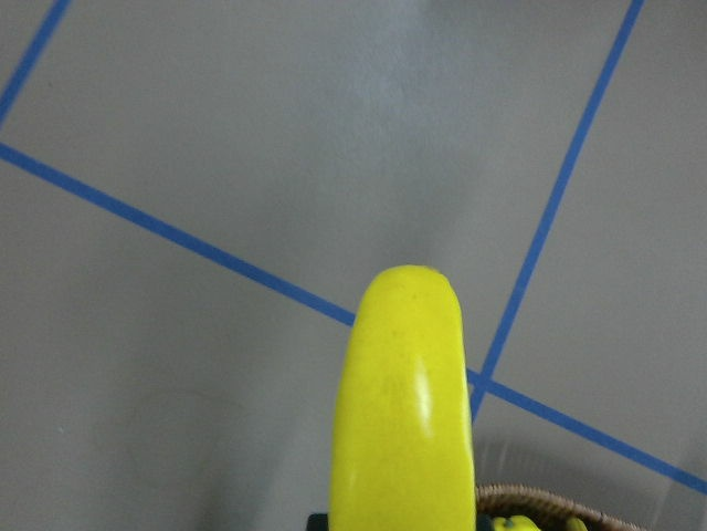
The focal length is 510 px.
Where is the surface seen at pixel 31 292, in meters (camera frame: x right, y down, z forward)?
(-0.213, 0.019, 0.336)

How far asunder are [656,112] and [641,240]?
0.108m

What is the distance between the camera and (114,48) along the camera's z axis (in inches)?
13.84

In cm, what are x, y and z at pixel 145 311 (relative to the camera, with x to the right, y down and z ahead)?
(-14.2, 3.2, 34.7)

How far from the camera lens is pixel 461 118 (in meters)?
0.391

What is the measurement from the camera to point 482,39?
1.303 ft

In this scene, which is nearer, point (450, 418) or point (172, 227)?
point (450, 418)

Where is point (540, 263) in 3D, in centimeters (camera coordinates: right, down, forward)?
(14.5, 0.0, 39.6)

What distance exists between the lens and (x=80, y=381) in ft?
1.109

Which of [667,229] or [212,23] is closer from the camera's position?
[212,23]

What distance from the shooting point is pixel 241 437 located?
0.353 meters

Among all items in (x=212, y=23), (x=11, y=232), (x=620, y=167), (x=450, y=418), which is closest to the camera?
(x=450, y=418)

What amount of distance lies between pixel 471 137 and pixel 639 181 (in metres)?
0.147

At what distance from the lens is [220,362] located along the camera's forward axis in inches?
13.91

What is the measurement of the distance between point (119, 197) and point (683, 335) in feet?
1.462

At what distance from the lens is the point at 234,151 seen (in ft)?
1.188

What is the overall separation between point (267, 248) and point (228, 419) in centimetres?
12.2

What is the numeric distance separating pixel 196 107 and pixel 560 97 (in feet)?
0.922

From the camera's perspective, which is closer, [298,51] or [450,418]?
[450,418]

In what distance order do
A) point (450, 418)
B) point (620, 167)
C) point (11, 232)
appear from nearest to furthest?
point (450, 418) < point (11, 232) < point (620, 167)

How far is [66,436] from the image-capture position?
335mm

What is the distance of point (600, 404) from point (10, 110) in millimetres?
476

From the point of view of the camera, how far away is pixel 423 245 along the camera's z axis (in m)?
0.382
